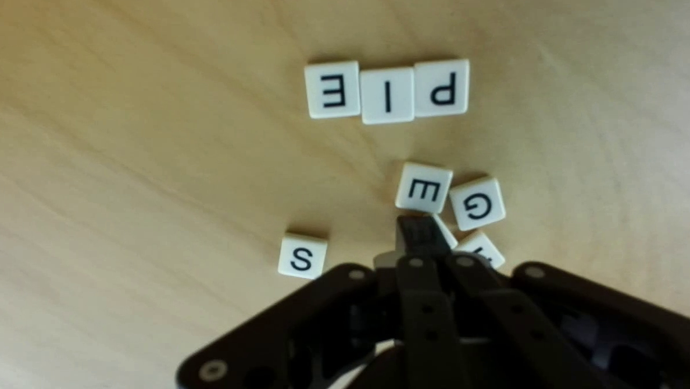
the point at <422, 91> depth from viewpoint (millimetres) = 149
estimated depth of the point at <270, 89> (millimetres) = 153
farther item, the point at <390, 27> vs the point at <238, 173> = point at <238, 173>
the point at <301, 174> depth from viewpoint (millimetres) = 167
line length the point at <238, 173> to the point at <270, 89> (millimetres) = 36
